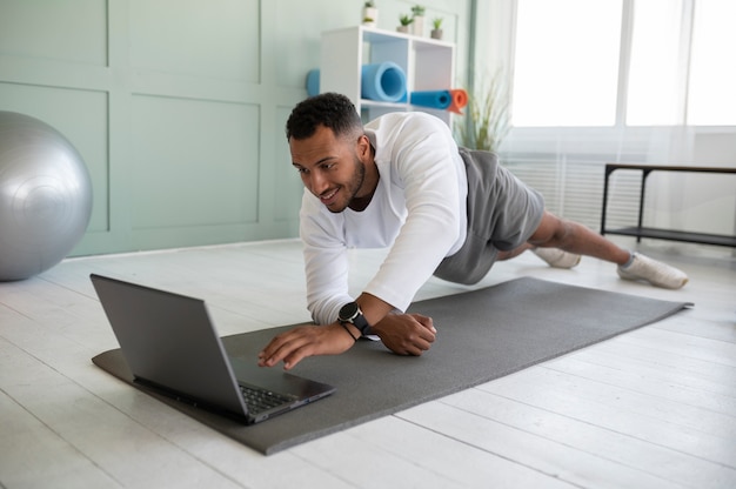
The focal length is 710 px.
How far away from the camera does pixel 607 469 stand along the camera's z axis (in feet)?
4.06

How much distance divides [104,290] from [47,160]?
1.44m

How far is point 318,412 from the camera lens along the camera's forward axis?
1.44m

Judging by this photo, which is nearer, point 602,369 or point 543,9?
point 602,369

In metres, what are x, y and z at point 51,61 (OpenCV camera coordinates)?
(-1.39, -0.80, 3.14)

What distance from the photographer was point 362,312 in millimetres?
1510

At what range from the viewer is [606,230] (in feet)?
13.3

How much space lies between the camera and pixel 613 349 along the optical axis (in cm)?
204

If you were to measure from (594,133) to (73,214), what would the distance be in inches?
125

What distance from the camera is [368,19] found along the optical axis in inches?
166

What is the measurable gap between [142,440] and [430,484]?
1.79 ft

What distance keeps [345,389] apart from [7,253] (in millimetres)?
1648

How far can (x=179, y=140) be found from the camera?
145 inches

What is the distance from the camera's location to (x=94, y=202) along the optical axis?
3.38m

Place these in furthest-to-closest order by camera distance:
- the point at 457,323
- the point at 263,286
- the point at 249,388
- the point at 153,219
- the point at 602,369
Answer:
the point at 153,219 → the point at 263,286 → the point at 457,323 → the point at 602,369 → the point at 249,388

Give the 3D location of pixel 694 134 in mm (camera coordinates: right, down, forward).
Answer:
(1860, -627, 4066)

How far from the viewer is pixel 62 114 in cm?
323

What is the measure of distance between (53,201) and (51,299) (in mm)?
389

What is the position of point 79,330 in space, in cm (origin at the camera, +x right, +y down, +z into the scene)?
(-85, 25, 210)

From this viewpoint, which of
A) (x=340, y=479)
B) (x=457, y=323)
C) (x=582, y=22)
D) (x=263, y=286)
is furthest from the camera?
(x=582, y=22)

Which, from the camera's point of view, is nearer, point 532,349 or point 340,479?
point 340,479

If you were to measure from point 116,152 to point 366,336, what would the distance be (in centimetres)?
201

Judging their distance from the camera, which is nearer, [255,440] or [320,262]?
[255,440]
